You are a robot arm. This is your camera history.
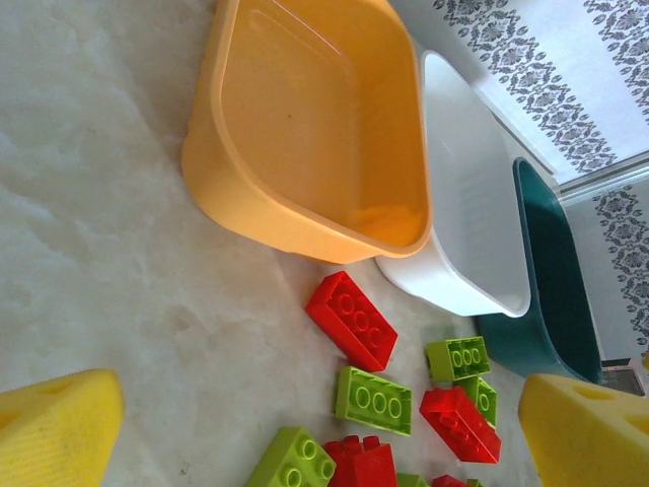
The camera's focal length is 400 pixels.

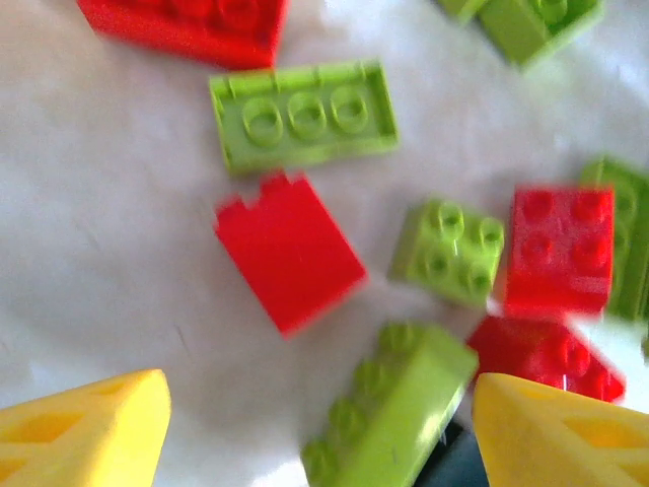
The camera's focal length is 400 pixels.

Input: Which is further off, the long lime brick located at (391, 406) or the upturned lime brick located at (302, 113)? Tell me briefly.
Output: The upturned lime brick, by depth.
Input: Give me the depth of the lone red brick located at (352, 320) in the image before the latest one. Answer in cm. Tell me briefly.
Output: 25.7 centimeters from the camera.
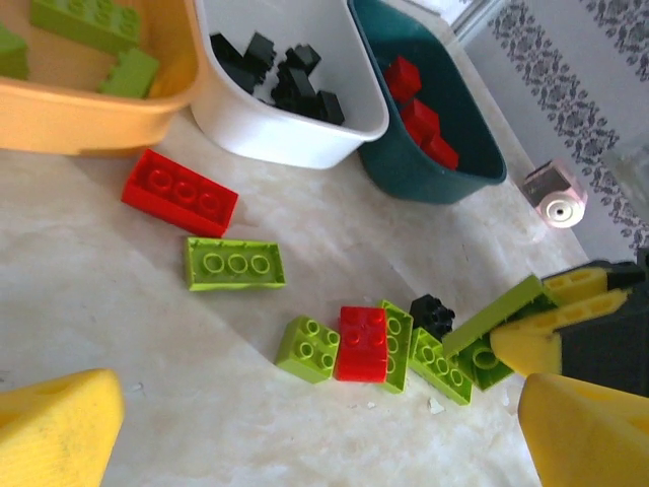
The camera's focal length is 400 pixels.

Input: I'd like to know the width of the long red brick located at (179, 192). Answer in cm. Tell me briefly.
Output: My estimate is 3.6 centimeters.
